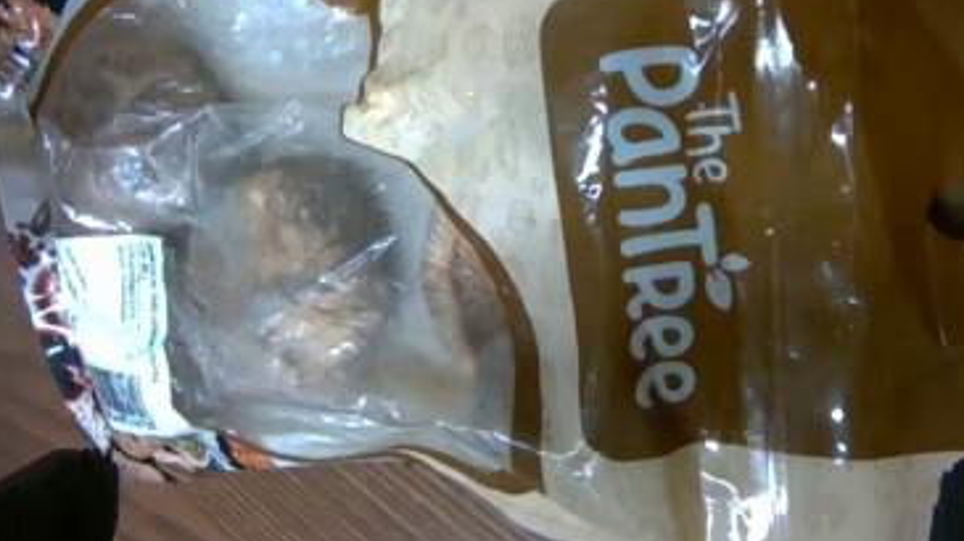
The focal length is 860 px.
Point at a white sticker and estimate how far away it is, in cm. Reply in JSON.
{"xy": [109, 265], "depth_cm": 18.7}
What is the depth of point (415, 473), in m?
0.193
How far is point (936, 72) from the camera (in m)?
0.116
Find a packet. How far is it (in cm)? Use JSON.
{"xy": [516, 117], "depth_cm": 13.2}
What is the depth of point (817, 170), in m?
0.118
